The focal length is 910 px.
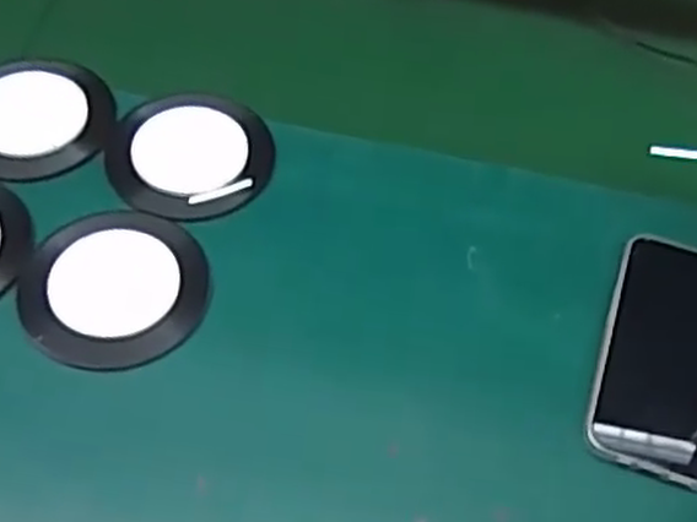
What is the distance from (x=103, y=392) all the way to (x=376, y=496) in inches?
5.90

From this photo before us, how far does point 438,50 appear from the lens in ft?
2.412

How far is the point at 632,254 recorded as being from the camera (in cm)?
53.4

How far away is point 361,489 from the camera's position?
453mm

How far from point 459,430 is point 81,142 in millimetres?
297

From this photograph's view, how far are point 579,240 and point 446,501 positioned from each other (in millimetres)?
184

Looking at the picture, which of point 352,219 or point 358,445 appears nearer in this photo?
point 358,445

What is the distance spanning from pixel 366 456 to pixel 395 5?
40.6 centimetres

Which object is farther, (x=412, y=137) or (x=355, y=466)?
(x=412, y=137)

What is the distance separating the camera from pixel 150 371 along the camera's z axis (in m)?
0.484

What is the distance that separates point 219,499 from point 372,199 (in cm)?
20.7

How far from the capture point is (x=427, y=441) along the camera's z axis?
1.552 ft

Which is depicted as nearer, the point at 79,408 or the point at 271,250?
the point at 79,408

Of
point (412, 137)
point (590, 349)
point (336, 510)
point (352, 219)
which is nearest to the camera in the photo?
point (336, 510)

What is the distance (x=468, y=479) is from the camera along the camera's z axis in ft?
1.507

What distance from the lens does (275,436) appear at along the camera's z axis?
467 millimetres

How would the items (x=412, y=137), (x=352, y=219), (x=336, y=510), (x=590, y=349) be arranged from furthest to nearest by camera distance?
(x=412, y=137) > (x=352, y=219) > (x=590, y=349) > (x=336, y=510)

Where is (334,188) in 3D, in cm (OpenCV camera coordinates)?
(-0.9, -4.5, 56.2)

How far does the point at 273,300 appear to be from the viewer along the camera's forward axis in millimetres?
516

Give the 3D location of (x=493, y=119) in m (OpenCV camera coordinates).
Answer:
(0.119, -0.116, 0.739)

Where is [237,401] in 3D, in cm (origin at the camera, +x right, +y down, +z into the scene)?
(-5.8, 7.3, 47.7)

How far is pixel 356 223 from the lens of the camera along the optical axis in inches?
21.68

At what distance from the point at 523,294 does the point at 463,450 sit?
0.339 ft
